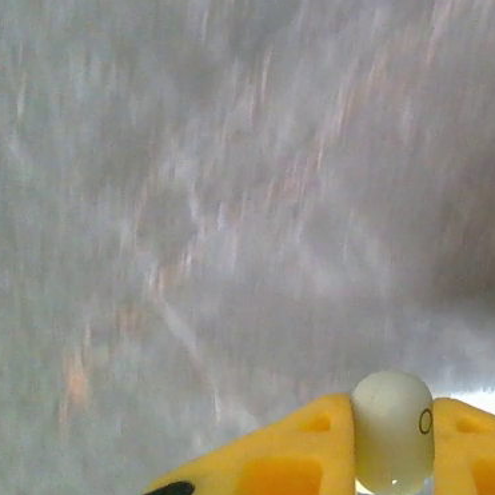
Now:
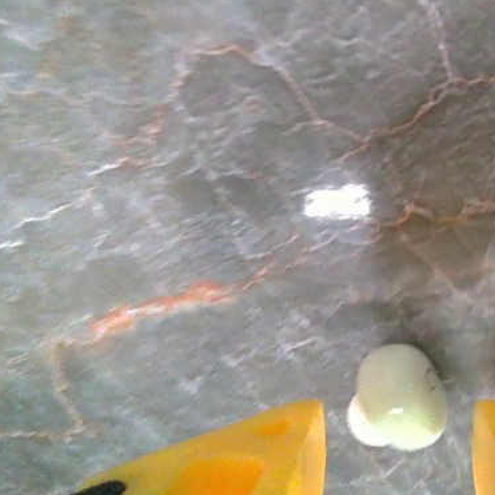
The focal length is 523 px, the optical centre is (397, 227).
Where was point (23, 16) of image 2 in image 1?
out of view
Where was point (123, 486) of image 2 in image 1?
on the gripper
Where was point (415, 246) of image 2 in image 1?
out of view
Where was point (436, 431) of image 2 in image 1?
moved
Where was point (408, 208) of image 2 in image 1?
out of view
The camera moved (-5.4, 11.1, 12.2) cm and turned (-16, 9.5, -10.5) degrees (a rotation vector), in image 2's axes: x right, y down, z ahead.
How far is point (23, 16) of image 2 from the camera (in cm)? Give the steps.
Same point in image 1: out of view, so can't triangulate
Depth ≈ 8.9 cm
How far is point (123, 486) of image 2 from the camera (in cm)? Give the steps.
Same point in image 1: it moves with the camera, so can't triangulate
Depth ≈ 6.3 cm
